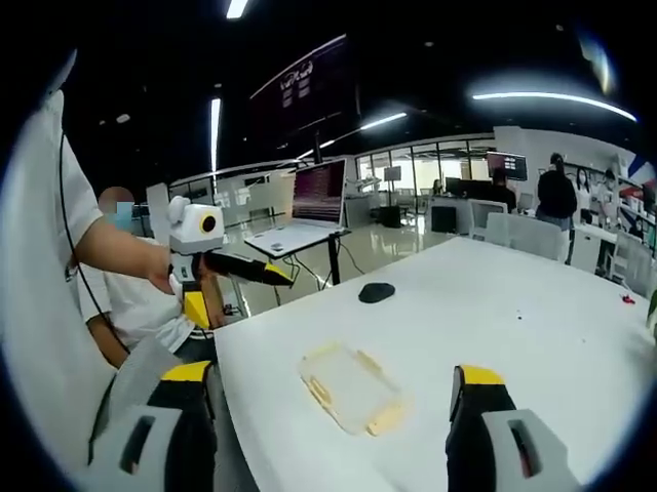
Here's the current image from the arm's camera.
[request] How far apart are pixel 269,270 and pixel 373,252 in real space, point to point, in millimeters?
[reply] 3288
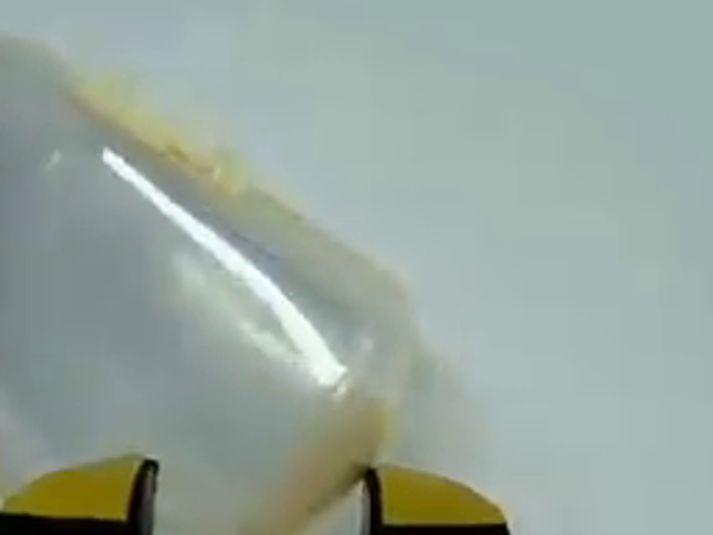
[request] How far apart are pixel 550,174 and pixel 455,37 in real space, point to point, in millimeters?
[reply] 72
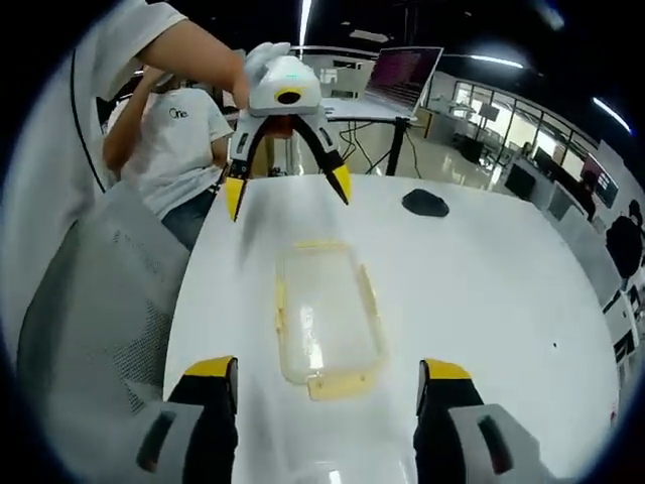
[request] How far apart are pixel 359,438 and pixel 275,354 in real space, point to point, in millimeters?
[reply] 123
